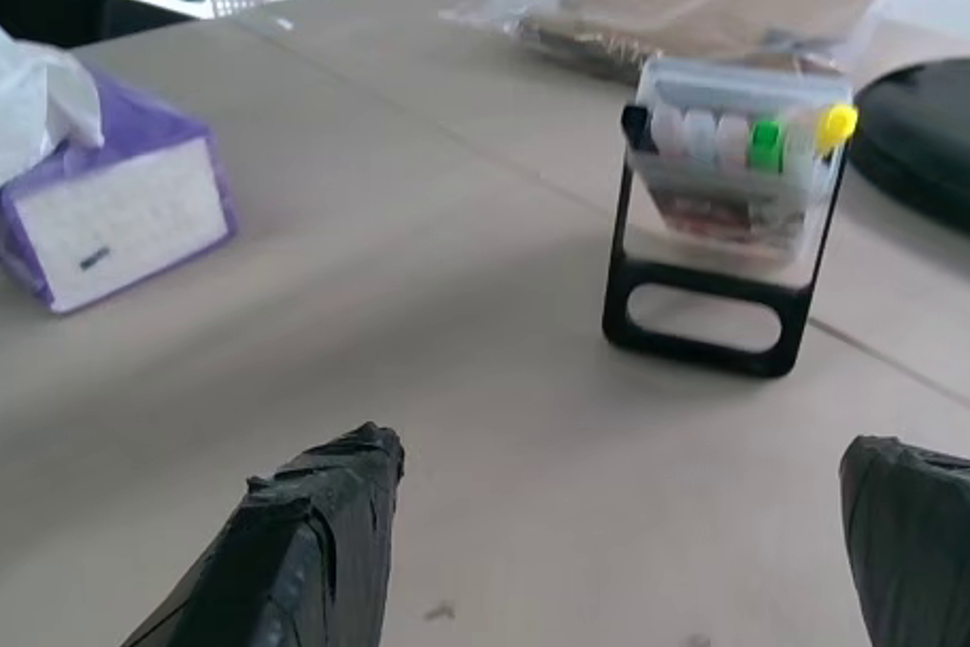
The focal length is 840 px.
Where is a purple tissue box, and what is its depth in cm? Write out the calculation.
Position in the image: (88, 224)
Edge pixels: (20, 280), (199, 122)
Apparent size = √((199 − 20)² + (280 − 122)²) = 239 px
Actual size ≈ 9.6 cm
Distance from the camera = focal length × actual size / apparent size = 840 × 9.6 / 239 = 33.7 cm
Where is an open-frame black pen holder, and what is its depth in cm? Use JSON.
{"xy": [628, 275], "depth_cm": 31.2}
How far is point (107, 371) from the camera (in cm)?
31.2
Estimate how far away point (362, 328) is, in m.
0.33
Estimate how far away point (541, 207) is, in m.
0.41
